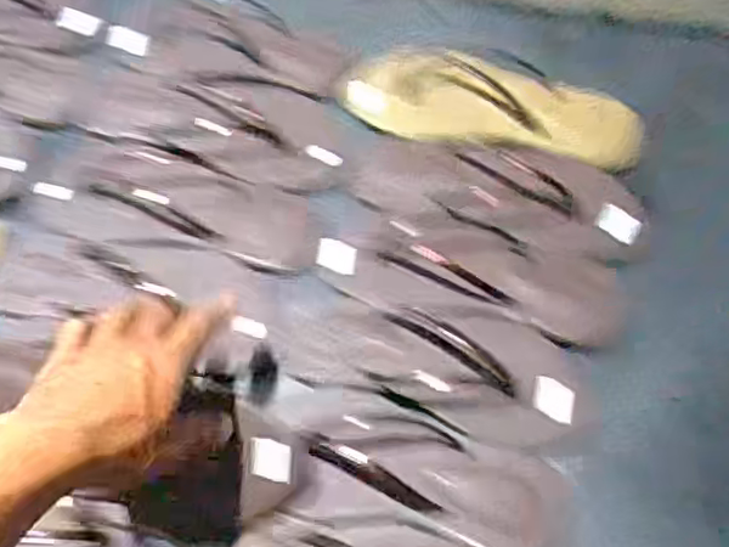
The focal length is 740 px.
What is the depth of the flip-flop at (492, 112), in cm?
63.5
